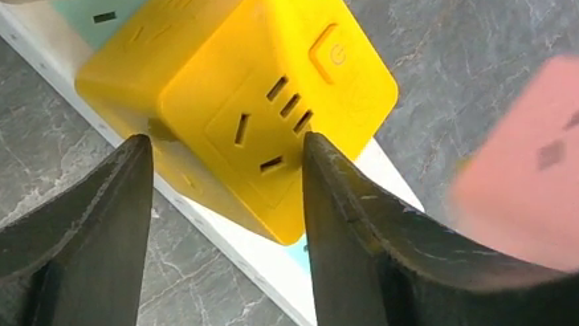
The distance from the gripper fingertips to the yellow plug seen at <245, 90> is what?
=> Something like 2.0 cm.
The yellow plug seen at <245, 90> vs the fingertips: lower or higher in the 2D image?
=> In the 2D image, the yellow plug seen at <245, 90> appears higher than the fingertips.
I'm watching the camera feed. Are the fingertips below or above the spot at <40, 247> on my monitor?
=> The fingertips appear above the spot at <40, 247> in the picture.
